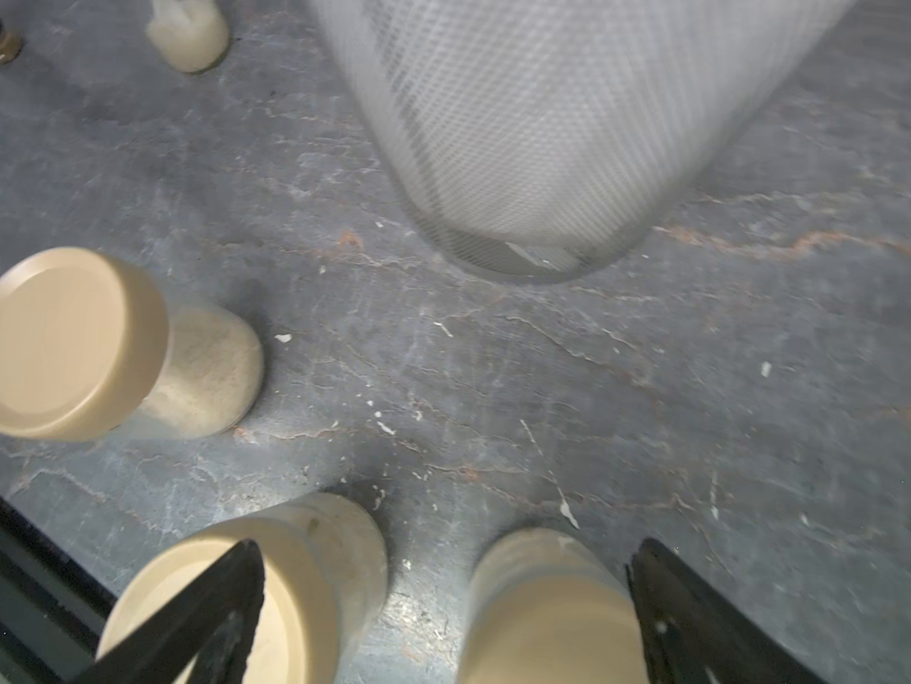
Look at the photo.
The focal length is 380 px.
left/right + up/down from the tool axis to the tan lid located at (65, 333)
Left by 6.7in, up by 0.6in
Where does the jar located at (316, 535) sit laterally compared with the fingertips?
Left by 2.5in
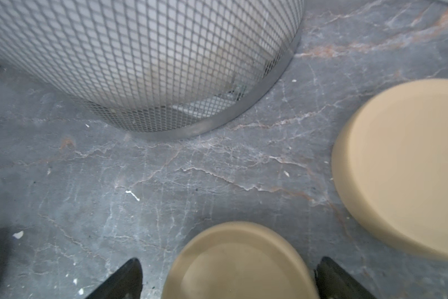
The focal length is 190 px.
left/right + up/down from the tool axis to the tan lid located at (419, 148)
Right by 3.6in, up by 2.0in
